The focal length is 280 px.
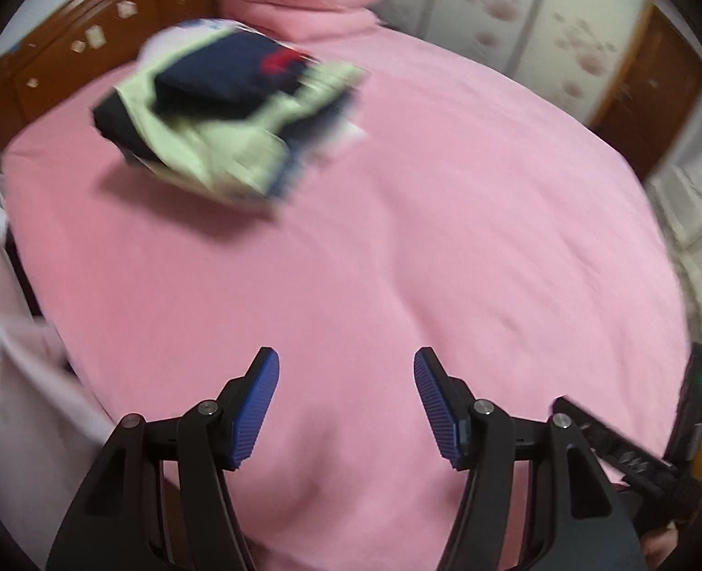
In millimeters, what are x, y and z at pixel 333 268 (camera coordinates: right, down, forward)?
(-19, -19, 307)

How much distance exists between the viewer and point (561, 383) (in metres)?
0.275

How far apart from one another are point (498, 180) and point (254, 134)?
425mm

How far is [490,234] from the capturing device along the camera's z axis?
1.198ft

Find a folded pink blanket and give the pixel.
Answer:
(305,15)

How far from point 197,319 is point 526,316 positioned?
0.388 meters

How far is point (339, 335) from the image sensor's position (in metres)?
0.269

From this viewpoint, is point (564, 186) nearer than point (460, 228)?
No

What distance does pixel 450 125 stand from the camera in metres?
0.531

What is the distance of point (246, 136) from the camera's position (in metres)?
0.243

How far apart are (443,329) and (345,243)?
14.7cm

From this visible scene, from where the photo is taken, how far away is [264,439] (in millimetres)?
210

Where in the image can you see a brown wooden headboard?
[57,55]

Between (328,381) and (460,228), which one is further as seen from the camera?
(460,228)

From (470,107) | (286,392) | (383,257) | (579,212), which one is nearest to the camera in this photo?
(286,392)

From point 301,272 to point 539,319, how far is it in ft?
1.023

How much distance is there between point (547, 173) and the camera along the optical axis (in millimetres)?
513

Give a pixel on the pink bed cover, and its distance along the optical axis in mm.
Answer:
(400, 243), 335 mm

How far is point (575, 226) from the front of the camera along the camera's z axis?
428mm

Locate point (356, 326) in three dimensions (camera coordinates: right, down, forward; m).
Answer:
(0.005, 0.041, 0.276)
